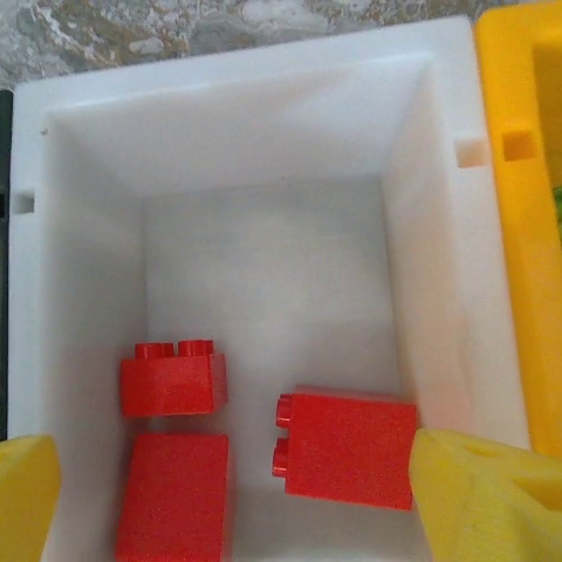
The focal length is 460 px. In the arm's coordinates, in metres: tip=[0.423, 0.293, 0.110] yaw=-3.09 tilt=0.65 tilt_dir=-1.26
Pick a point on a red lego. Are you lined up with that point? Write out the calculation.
Red lego: pixel (343, 451)
Spot straight below the gripper: (269, 420)
Gap right in the picture: about 0.024 m
Gap up in the picture: about -0.009 m
Picture right, in the arm's axes = (cos(yaw), sin(yaw)) = (cos(-3.09), sin(-3.09)) = (-0.999, -0.052)
Picture up, in the arm's axes = (-sin(yaw), cos(yaw)) = (0.052, -0.999)
Move = gap right * picture right + gap up * picture up = 0.024 * (-0.999, -0.052) + (-0.009) * (0.052, -0.999) = (-0.024, 0.008) m
Target = tip + move = (0.423, 0.293) + (-0.024, 0.008) = (0.399, 0.301) m
Length of the move = sqrt((-0.024)^2 + 0.008^2) = 0.025 m
Lined up (within 0.02 m)? 0.025 >= 0.02, so no
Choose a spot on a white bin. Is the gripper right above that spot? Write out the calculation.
White bin: pixel (283, 204)
Spot straight below the gripper: (269, 420)
Gap right in the picture: about 0.006 m
Gap up in the picture: about 0.082 m
Picture right, in the arm's axes = (cos(yaw), sin(yaw)) = (cos(-3.09), sin(-3.09)) = (-0.999, -0.052)
Picture up, in the arm's axes = (-sin(yaw), cos(yaw)) = (0.052, -0.999)
Move = gap right * picture right + gap up * picture up = 0.006 * (-0.999, -0.052) + 0.082 * (0.052, -0.999) = (-0.002, -0.082) m
Target = tip + move = (0.423, 0.293) + (-0.002, -0.082) = (0.421, 0.211) m
Length of the move = sqrt((-0.002)^2 + (-0.082)^2) = 0.082 m
Lined up (within 0.02 m)? 0.082 >= 0.02, so no
